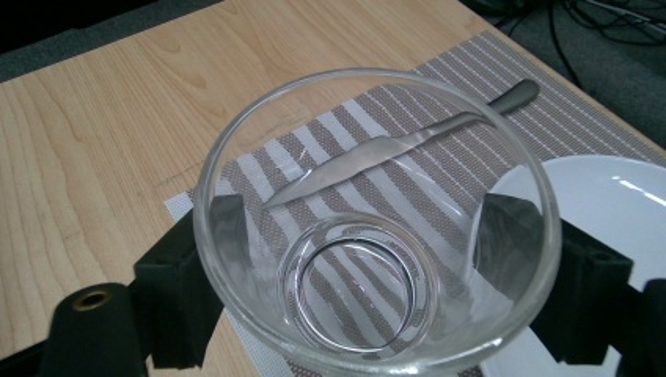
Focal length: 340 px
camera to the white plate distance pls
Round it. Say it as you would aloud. twenty-one centimetres
